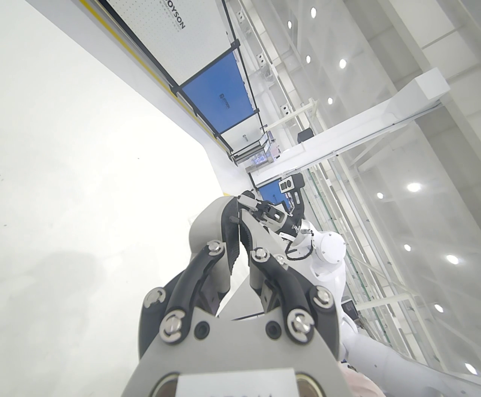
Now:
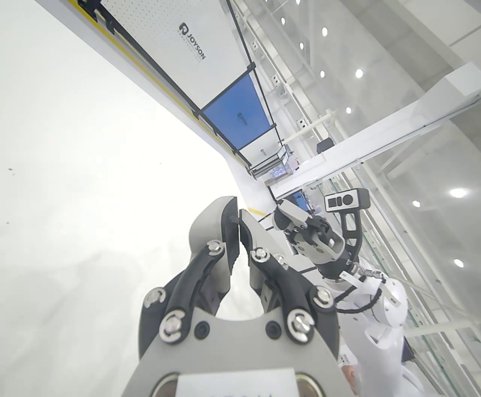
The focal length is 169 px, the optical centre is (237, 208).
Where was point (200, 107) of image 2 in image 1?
[179, 83]
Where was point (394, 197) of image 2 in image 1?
[362, 188]
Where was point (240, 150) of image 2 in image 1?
[222, 134]
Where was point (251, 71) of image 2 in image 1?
[235, 49]
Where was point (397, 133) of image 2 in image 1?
[369, 128]
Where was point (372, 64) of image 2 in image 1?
[355, 55]
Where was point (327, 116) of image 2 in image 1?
[309, 105]
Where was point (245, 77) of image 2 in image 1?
[228, 55]
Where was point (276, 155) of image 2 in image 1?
[258, 142]
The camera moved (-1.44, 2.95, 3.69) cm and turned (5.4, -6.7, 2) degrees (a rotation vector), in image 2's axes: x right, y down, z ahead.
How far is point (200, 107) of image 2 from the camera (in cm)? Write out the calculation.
In image 1: (179, 83)
Lens distortion: small
Corrected for the turn = (179, 83) rotated by (-5.4, 6.7, -2) degrees = (199, 111)
Shift in y = 111 − 107 = 4 px, too small to triangulate
Estimated depth ≈ 220.3 cm
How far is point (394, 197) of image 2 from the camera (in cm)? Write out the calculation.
In image 1: (362, 188)
Lens distortion: small
Corrected for the turn = (362, 188) rotated by (-5.4, 6.7, -2) degrees = (394, 198)
Shift in y = 198 − 197 = 1 px, too small to triangulate
Estimated depth ≈ 417.8 cm
